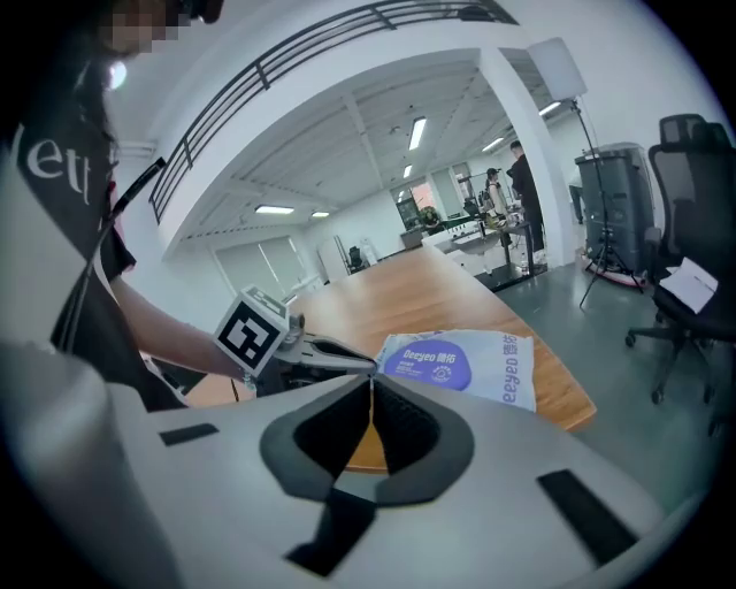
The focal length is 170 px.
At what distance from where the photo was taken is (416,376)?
0.645 feet

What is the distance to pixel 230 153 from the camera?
4.275 feet

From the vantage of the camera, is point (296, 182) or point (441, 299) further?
point (296, 182)

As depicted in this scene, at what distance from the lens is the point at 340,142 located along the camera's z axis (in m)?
2.39

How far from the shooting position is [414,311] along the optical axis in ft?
1.29

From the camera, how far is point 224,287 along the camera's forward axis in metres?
3.45

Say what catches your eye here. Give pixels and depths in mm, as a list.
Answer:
- pack (461, 366): 174 mm

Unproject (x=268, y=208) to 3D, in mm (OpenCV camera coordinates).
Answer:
(-1987, -1629, 2997)

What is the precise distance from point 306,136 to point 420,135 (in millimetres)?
1919

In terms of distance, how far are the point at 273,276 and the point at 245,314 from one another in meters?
5.85

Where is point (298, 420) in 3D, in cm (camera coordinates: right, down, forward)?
(-3.1, 5.7, 6.3)

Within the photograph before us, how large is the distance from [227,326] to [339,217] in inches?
241.85

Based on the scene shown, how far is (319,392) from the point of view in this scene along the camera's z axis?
0.260 ft

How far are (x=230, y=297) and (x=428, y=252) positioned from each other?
4540 millimetres

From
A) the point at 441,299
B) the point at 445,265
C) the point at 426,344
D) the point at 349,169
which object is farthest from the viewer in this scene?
the point at 349,169

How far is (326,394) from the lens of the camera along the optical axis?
0.08 meters

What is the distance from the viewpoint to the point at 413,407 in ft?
0.24

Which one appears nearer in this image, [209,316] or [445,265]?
[445,265]
